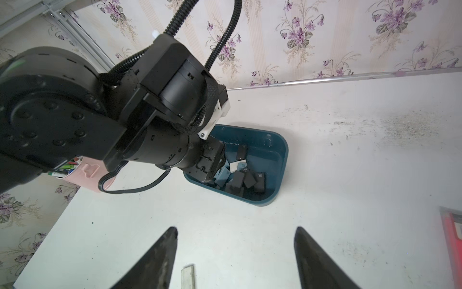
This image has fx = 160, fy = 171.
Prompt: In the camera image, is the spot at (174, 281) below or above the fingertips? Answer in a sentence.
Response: In the camera image, the spot at (174, 281) is below the fingertips.

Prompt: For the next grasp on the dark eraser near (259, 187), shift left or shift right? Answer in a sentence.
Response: The lateral correction needed for the dark eraser near (259, 187) is to the right.

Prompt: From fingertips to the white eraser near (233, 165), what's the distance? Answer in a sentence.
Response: The straight-line distance between the gripper tips and the white eraser near (233, 165) is 337 mm.

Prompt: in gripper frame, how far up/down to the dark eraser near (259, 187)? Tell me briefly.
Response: Shift 167 mm down.

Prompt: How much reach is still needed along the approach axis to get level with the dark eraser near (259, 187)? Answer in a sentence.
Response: Moving straight along its axis, the tool tip reaches the level of the dark eraser near (259, 187) after 235 mm.

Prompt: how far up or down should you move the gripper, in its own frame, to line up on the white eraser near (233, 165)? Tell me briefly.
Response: Move 153 mm down.

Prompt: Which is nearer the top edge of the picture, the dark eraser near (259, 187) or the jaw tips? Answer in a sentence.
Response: The dark eraser near (259, 187) is closer to the top edge than the jaw tips.

